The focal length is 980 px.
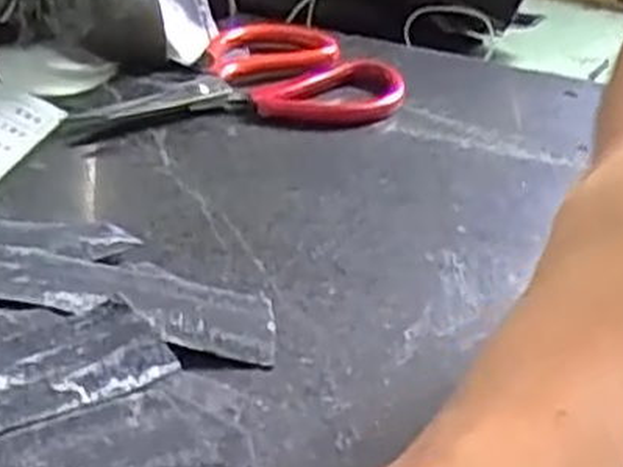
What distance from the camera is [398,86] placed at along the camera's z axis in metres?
0.51

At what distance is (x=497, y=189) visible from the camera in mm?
455

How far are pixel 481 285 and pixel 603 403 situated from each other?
228mm

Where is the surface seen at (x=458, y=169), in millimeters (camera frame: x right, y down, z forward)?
(70, -30, 468)

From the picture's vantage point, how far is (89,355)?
27.9 cm

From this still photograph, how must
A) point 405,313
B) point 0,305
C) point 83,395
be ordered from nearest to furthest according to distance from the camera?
point 83,395 → point 0,305 → point 405,313

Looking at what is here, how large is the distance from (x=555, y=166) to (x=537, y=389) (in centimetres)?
33.3

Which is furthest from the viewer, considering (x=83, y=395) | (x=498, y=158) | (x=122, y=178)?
(x=498, y=158)

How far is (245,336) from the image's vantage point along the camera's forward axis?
12.79 inches

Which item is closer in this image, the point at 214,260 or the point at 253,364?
the point at 253,364

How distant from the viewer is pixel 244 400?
0.30 m

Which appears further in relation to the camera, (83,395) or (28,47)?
(28,47)

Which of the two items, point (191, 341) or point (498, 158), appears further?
point (498, 158)

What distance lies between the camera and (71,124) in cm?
44.1

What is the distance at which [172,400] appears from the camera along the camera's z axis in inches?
11.04

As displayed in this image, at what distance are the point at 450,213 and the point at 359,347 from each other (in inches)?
4.42

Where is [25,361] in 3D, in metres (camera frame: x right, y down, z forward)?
(-0.081, 0.036, 0.273)

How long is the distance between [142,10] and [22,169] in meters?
0.14

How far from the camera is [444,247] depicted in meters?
0.40

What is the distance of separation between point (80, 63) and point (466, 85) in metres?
0.22

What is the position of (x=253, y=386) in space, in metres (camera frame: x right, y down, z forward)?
(-0.018, 0.049, 0.309)

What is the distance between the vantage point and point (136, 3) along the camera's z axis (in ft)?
1.65

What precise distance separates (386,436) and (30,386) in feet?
0.35
